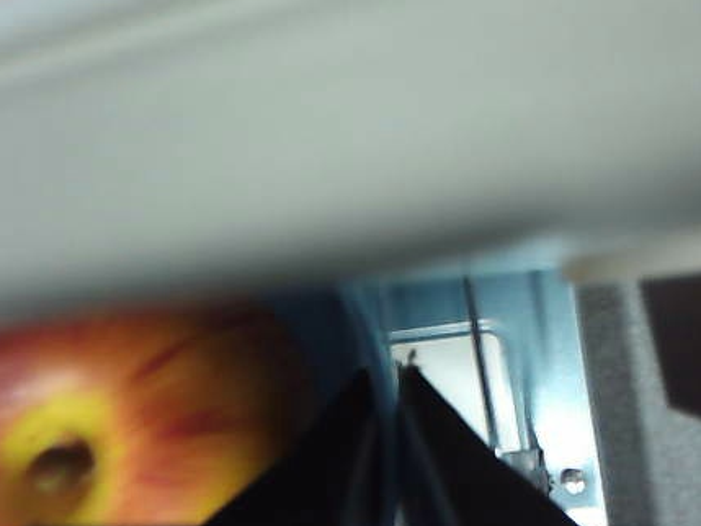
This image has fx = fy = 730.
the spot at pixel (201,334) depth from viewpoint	5.4 inches
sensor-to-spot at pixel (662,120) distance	5.0 inches
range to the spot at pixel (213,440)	5.2 inches
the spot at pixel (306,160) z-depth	5.5 inches
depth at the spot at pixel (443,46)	5.5 inches
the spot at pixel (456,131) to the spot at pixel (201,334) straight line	2.4 inches
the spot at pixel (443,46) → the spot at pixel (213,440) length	3.3 inches
